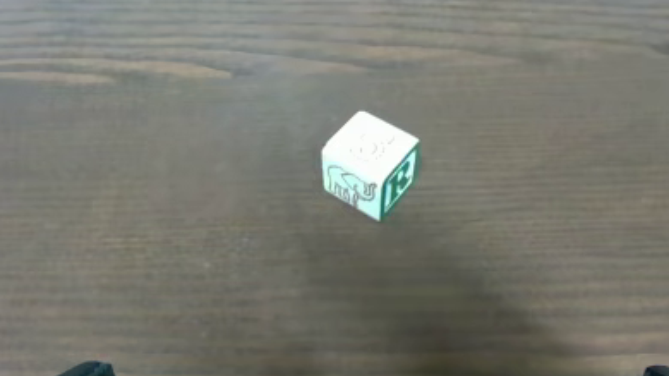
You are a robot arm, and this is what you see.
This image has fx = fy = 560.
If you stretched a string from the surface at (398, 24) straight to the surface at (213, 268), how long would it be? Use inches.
approx 7.1 inches
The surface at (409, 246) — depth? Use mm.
Roughly 234 millimeters from the viewpoint.
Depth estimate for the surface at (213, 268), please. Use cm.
It's roughly 23.0 centimeters from the lens.
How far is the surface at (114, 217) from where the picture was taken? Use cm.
That's 24.7 centimeters.
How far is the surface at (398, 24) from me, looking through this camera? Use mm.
Roughly 325 millimeters.
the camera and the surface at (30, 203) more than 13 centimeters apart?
Yes
